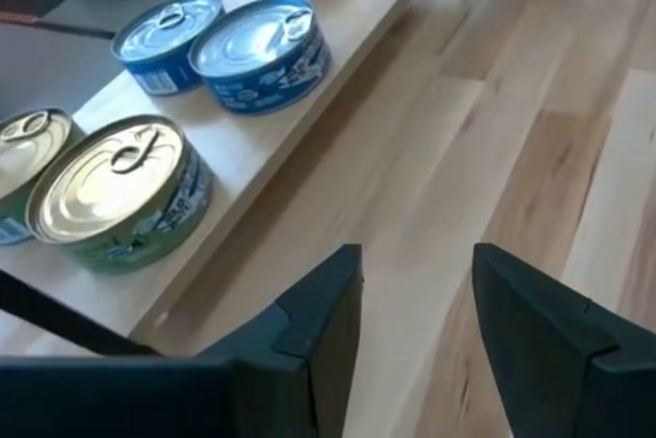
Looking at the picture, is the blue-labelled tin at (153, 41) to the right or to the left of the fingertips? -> Left
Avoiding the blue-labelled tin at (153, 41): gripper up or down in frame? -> Down
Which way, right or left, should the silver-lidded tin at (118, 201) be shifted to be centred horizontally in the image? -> Right
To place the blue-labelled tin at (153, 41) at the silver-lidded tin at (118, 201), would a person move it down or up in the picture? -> Down
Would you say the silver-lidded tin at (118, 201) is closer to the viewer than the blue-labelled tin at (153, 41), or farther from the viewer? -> Closer
